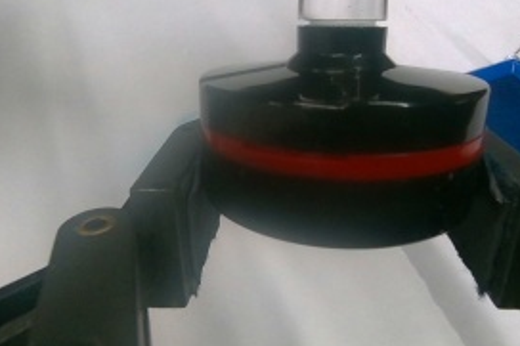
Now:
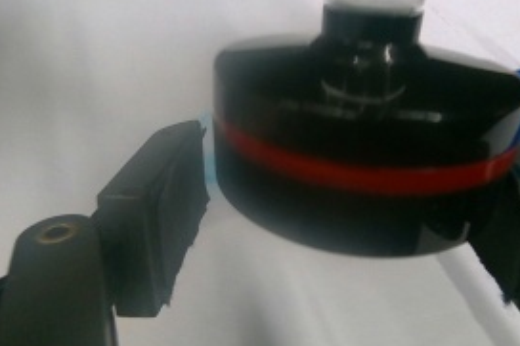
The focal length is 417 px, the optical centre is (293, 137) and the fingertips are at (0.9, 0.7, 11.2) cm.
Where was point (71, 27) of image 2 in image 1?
[62, 31]
